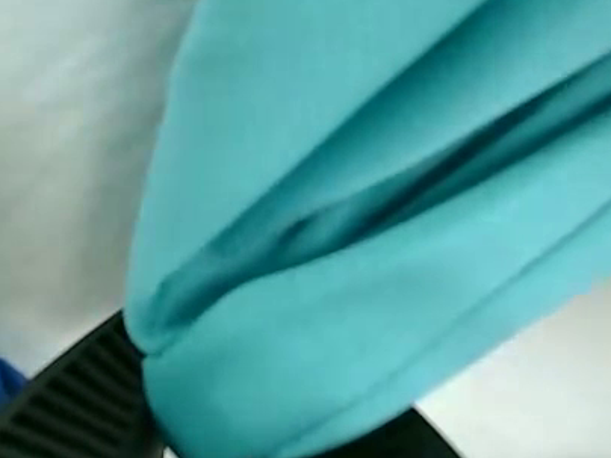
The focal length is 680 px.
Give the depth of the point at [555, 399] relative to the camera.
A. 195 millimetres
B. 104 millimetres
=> A.
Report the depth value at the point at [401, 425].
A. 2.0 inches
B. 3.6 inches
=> B.
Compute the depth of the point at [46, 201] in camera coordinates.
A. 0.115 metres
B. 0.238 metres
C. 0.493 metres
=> A.
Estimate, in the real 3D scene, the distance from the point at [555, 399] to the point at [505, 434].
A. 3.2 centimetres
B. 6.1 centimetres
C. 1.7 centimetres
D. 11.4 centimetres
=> C.
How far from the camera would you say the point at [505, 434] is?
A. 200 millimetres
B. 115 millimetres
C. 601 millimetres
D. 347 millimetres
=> A.
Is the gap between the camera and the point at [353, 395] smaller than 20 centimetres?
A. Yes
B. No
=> A.
